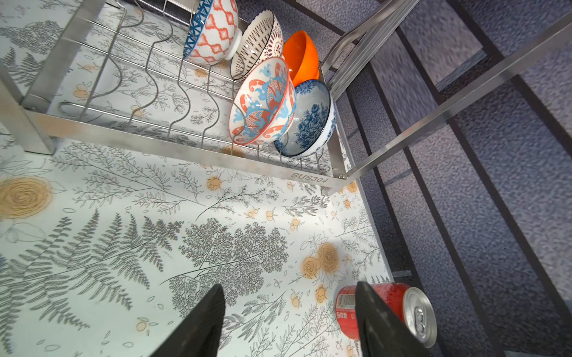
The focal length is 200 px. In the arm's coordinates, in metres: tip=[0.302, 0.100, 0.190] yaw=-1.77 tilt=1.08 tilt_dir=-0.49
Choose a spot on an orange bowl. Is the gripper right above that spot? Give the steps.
Orange bowl: pixel (304, 66)
Going straight down, the gripper lands at: (215, 302)
Error right in the picture ≈ 0.060 m
Error up in the picture ≈ 0.314 m
Picture right, in the arm's axes = (cos(yaw), sin(yaw)) = (cos(-1.77), sin(-1.77)) = (-0.198, -0.980)
Picture up, in the arm's axes = (-sin(yaw), cos(yaw)) = (0.980, -0.198)
Move = error right * picture right + error up * picture up = 0.060 * (-0.198, -0.980) + 0.314 * (0.980, -0.198) = (0.296, -0.121) m
Goal = tip + move = (0.302, 0.100) + (0.296, -0.121) = (0.598, -0.021) m
Length of the move = sqrt(0.296^2 + (-0.121)^2) = 0.320 m
Lined up (within 0.02 m)? 0.320 >= 0.02, so no
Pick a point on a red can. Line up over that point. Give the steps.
Red can: pixel (406, 299)
Going straight down, the gripper lands at: (215, 302)
Error right in the picture ≈ 0.191 m
Error up in the picture ≈ 0.005 m
Picture right, in the arm's axes = (cos(yaw), sin(yaw)) = (cos(-1.77), sin(-1.77)) = (-0.198, -0.980)
Picture up, in the arm's axes = (-sin(yaw), cos(yaw)) = (0.980, -0.198)
Move = error right * picture right + error up * picture up = 0.191 * (-0.198, -0.980) + 0.005 * (0.980, -0.198) = (-0.033, -0.188) m
Goal = tip + move = (0.302, 0.100) + (-0.033, -0.188) = (0.269, -0.088) m
Length of the move = sqrt((-0.033)^2 + (-0.188)^2) = 0.191 m
Lined up already (within 0.02 m)? 0.191 >= 0.02, so no
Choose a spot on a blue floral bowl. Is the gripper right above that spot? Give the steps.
Blue floral bowl: pixel (308, 134)
Going straight down, the gripper lands at: (215, 302)
Error right in the picture ≈ 0.104 m
Error up in the picture ≈ 0.243 m
Picture right, in the arm's axes = (cos(yaw), sin(yaw)) = (cos(-1.77), sin(-1.77)) = (-0.198, -0.980)
Picture up, in the arm's axes = (-sin(yaw), cos(yaw)) = (0.980, -0.198)
Move = error right * picture right + error up * picture up = 0.104 * (-0.198, -0.980) + 0.243 * (0.980, -0.198) = (0.218, -0.150) m
Goal = tip + move = (0.302, 0.100) + (0.218, -0.150) = (0.520, -0.050) m
Length of the move = sqrt(0.218^2 + (-0.150)^2) = 0.265 m
Lined up (within 0.02 m)? 0.265 >= 0.02, so no
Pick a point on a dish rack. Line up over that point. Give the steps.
Dish rack: pixel (116, 92)
Going straight down, the gripper lands at: (215, 302)
Error right in the picture ≈ -0.178 m
Error up in the picture ≈ 0.229 m
Picture right, in the arm's axes = (cos(yaw), sin(yaw)) = (cos(-1.77), sin(-1.77)) = (-0.198, -0.980)
Picture up, in the arm's axes = (-sin(yaw), cos(yaw)) = (0.980, -0.198)
Move = error right * picture right + error up * picture up = -0.178 * (-0.198, -0.980) + 0.229 * (0.980, -0.198) = (0.260, 0.129) m
Goal = tip + move = (0.302, 0.100) + (0.260, 0.129) = (0.562, 0.229) m
Length of the move = sqrt(0.260^2 + 0.129^2) = 0.290 m
Lined up already (within 0.02 m)? 0.290 >= 0.02, so no
